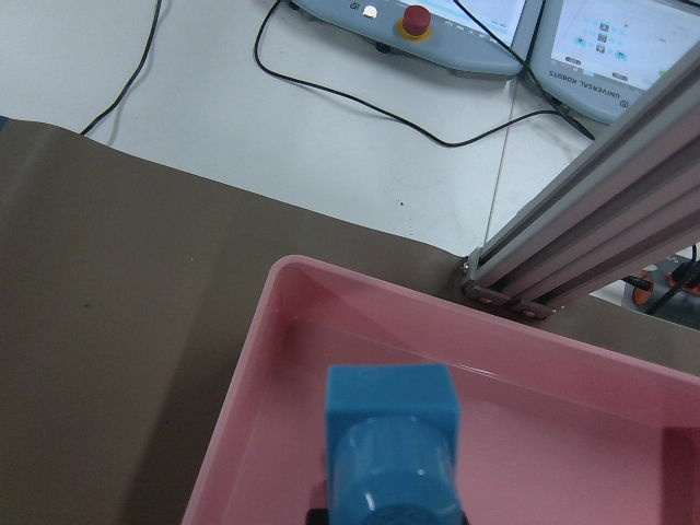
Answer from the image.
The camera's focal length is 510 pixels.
Who's farther from the camera here, point (x=108, y=288) or point (x=404, y=505)? Answer: Point (x=108, y=288)
Who's farther from the camera here, point (x=37, y=138) or point (x=502, y=336)? Answer: Point (x=37, y=138)
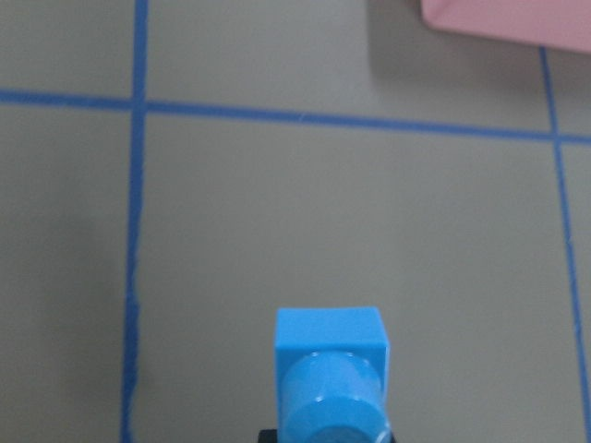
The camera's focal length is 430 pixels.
Who's farther from the camera here, point (x=411, y=101) or point (x=144, y=148)? Answer: Point (x=411, y=101)
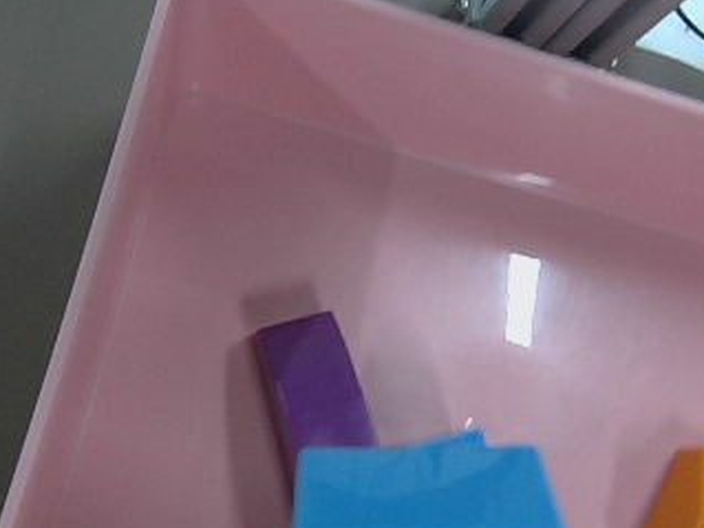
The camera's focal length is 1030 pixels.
Who's farther from the camera here, point (x=440, y=56) or point (x=462, y=378)? Answer: Point (x=462, y=378)
